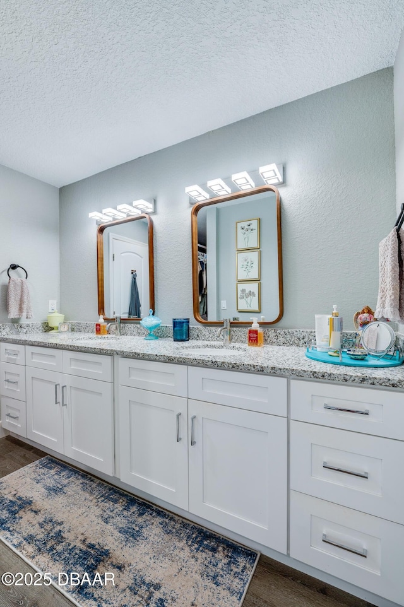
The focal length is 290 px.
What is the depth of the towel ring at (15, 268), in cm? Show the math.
Edges: (6, 271), (27, 271)
Actual size ≈ 18.4 cm
Apparent size = 27 - 6 = 21 px
Distance from the camera = focal length * actual size / apparent size = 290 * 18.4 / 21 = 254.1 cm
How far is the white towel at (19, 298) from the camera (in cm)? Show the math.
Edges: (18, 277), (19, 318)
Actual size ≈ 36.5 cm
Apparent size = sqrt((19 - 18)^2 + (318 - 277)^2) = 41 px
Distance from the camera = focal length * actual size / apparent size = 290 * 36.5 / 41 = 258.2 cm
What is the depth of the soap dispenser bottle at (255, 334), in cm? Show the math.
Edges: (255, 317), (255, 346)
Actual size ≈ 18.4 cm
Apparent size = 346 - 317 = 29 px
Distance from the camera = focal length * actual size / apparent size = 290 * 18.4 / 29 = 184.0 cm
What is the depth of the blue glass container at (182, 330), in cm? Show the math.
Edges: (180, 318), (180, 342)
Actual size ≈ 16.7 cm
Apparent size = 342 - 318 = 24 px
Distance from the camera = focal length * actual size / apparent size = 290 * 16.7 / 24 = 201.8 cm
